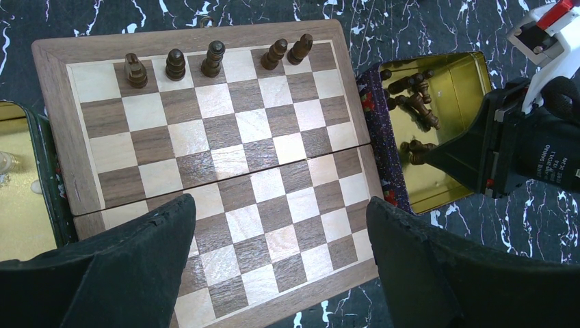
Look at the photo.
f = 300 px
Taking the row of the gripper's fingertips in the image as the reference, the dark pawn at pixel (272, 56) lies above it.
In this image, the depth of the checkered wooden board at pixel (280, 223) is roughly 0.287 m.
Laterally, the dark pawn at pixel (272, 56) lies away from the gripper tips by 0.009 m left.
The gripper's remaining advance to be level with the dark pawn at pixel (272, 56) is 0.172 m.
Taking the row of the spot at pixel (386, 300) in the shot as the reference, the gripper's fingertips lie above it.
